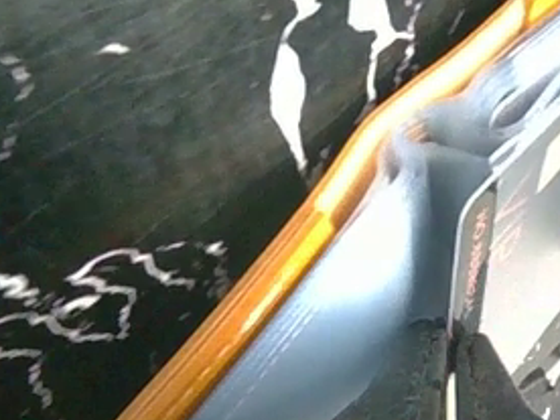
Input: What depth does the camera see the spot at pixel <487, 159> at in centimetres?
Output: 12.9
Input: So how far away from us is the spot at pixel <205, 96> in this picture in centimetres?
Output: 9.9
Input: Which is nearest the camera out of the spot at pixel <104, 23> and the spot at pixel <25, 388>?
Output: spot at pixel <104, 23>
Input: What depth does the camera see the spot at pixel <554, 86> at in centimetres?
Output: 13.4
